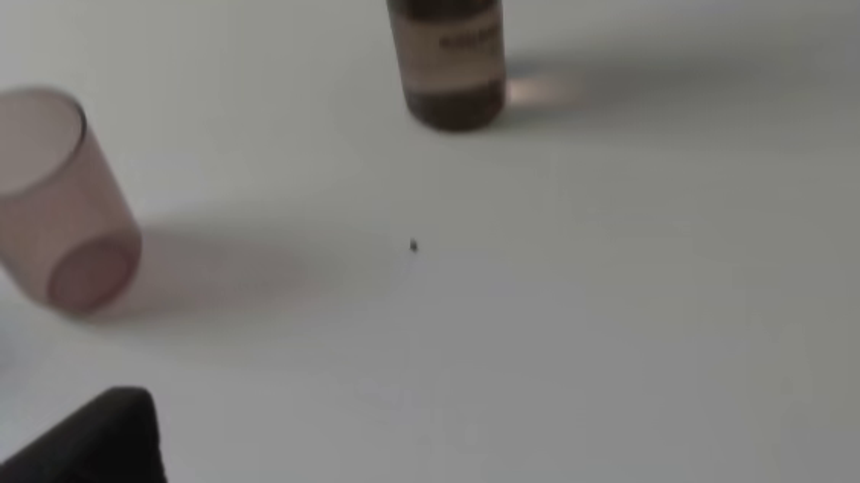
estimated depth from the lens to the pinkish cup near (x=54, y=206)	406mm
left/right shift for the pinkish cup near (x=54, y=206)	left by 183mm
